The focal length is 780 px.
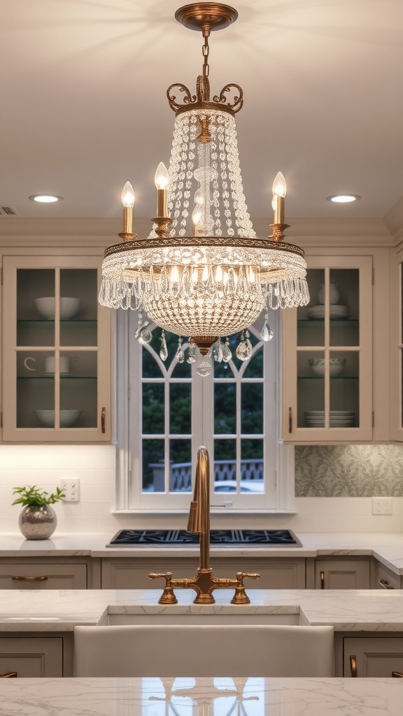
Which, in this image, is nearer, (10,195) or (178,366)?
(10,195)

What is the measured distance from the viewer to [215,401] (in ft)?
14.9

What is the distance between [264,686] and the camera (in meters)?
1.64

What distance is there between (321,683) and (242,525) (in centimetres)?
270

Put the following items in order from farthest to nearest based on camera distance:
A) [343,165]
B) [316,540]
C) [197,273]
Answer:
[316,540] > [343,165] > [197,273]

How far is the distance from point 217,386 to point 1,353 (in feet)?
4.10

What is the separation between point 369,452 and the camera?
14.3ft

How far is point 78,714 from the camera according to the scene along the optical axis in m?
1.47

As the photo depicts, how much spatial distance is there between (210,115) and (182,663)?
1.40 meters

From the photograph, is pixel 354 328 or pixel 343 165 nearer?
pixel 343 165

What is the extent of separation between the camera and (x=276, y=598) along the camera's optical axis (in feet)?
7.79

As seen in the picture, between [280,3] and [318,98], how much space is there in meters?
0.62

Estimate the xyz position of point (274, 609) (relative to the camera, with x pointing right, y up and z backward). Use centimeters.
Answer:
(21, -73, -225)

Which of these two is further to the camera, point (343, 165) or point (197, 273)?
point (343, 165)

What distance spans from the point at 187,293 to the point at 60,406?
8.07 ft

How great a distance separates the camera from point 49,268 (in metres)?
4.07

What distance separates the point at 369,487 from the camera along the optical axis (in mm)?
4352

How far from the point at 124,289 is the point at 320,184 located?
1.73 metres

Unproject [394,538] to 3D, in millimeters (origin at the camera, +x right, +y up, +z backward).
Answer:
(1022, -952, -4121)

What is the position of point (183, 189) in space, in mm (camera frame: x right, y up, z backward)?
(-75, 703, -3258)

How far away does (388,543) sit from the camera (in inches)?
155

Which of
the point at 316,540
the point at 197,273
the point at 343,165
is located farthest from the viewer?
the point at 316,540

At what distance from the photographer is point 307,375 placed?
4.07m
